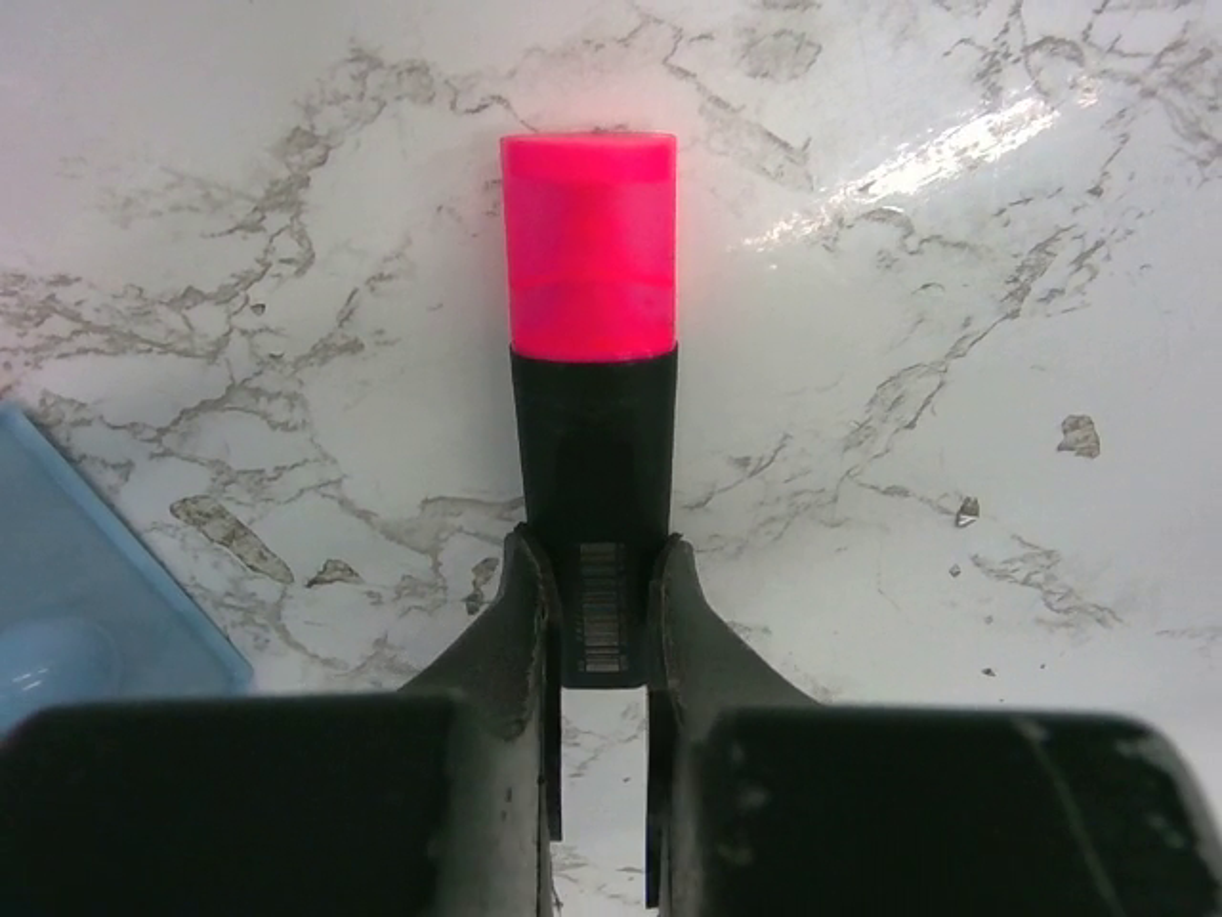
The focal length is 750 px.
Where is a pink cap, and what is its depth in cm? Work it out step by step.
Location: (587, 195)
Edge pixels: (587, 135), (592, 362)
Apparent size = √((592 − 587)² + (362 − 135)²) = 227 px
Physical size ≈ 3.3 cm
Depth = focal length × physical size / apparent size = 750 × 3.3 / 227 = 10.9 cm
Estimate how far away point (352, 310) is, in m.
0.130
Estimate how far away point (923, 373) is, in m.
0.137
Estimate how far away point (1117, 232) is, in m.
0.126
